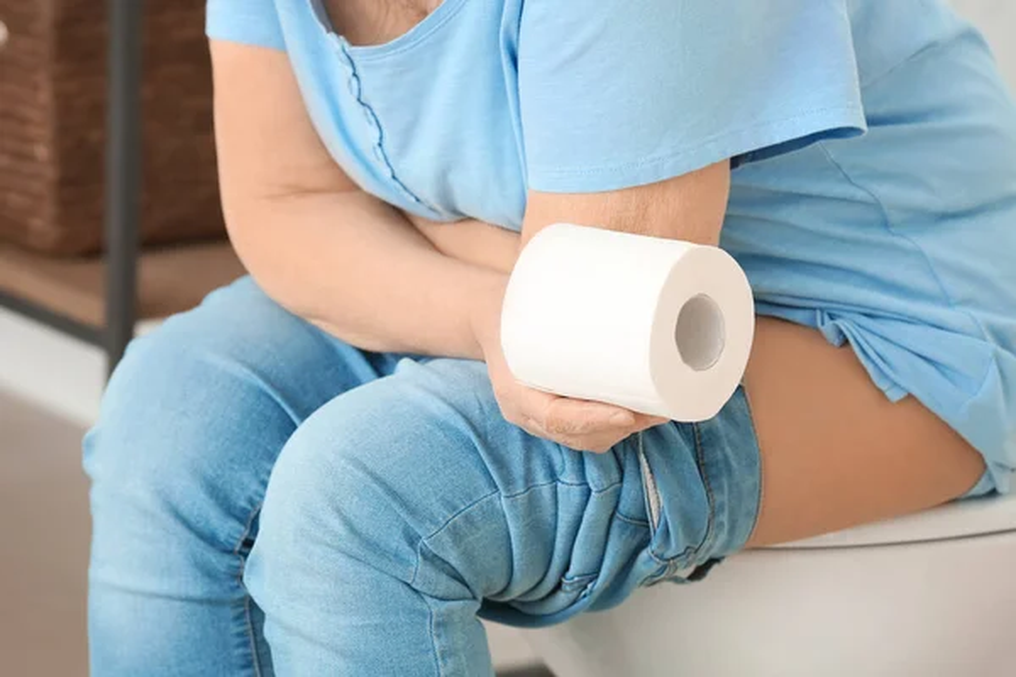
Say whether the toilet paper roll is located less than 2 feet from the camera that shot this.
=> no
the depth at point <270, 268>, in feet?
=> 4.9
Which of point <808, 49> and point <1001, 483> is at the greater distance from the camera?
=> point <1001, 483>
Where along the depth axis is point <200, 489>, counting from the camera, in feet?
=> 4.6
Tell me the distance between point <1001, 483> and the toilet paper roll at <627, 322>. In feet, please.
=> 1.2
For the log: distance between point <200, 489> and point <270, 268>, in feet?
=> 0.5
